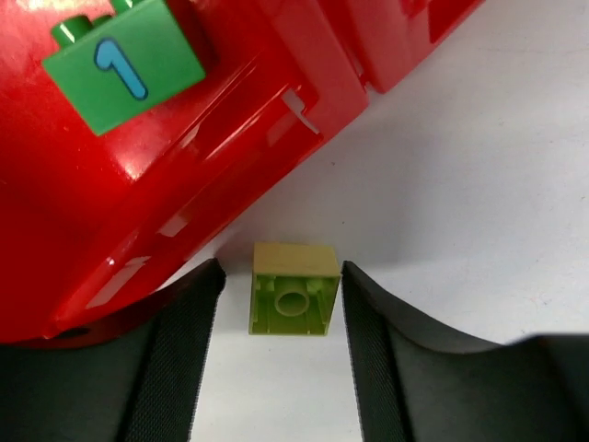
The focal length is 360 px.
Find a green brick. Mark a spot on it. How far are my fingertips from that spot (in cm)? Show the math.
Where the fingertips would meet: pixel (278, 266), depth ~ 14.9 cm
Green brick: pixel (144, 32), depth ~ 7.8 cm
Forward = object depth - fingertip depth = 7.8 - 14.9 = -7.1 cm
Right of the fingertips ~ -2.7 cm
Down from the fingertips ~ -5.9 cm
Distance = sqrt(forward**2 + right**2 + down**2) = sqrt((-7.1)**2 + (-2.7)**2 + (-5.9)**2) = 9.6 cm
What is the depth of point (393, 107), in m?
0.120
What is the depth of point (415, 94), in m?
0.119
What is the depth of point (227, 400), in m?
0.193
